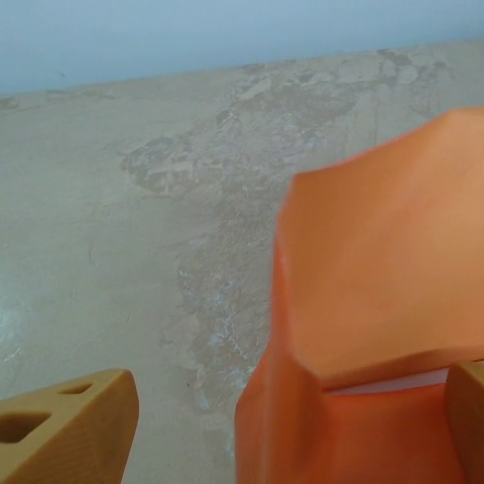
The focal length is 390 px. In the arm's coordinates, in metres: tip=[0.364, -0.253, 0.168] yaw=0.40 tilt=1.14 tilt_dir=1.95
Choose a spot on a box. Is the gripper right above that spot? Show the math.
Box: pixel (369, 435)
Where the gripper would land: (275, 480)
Offset right in the image ~ 0.019 m
Offset up in the image ~ -0.011 m, ignoring height (the point only appears above the landing spot because of the viewpoint)
Image right, in the arm's axes = (cos(yaw), sin(yaw)) = (cos(0.40), sin(0.40)) = (0.921, 0.389)
Image up, in the arm's axes = (-sin(yaw), cos(yaw)) = (-0.389, 0.921)
Move = offset right * image right + offset up * image up = 0.019 * (0.921, 0.389) + (-0.011) * (-0.389, 0.921) = (0.022, -0.003) m
New position = tip + move = (0.364, -0.253) + (0.022, -0.003) = (0.386, -0.256) m
Distance to move = sqrt(0.022**2 + (-0.003)**2) = 0.022 m
Lined up (within 0.02 m)? 0.022 >= 0.02, so no
